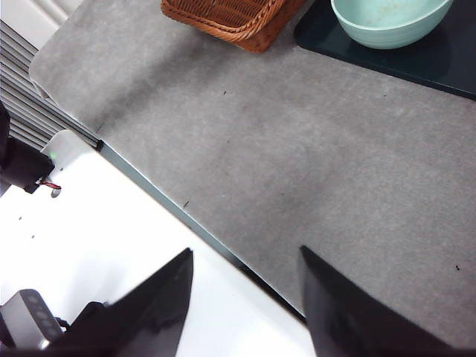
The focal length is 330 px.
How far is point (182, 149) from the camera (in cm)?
43.1
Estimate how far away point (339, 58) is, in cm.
39.1
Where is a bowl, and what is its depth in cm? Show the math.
Position in the image: (385, 31)
Edge pixels: (341, 24), (437, 24)
Apparent size = 437 - 341 = 96 px
True size ≈ 8.9 cm
Depth = focal length * true size / apparent size = 330 * 8.9 / 96 = 30.6 cm
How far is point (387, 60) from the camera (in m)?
0.361
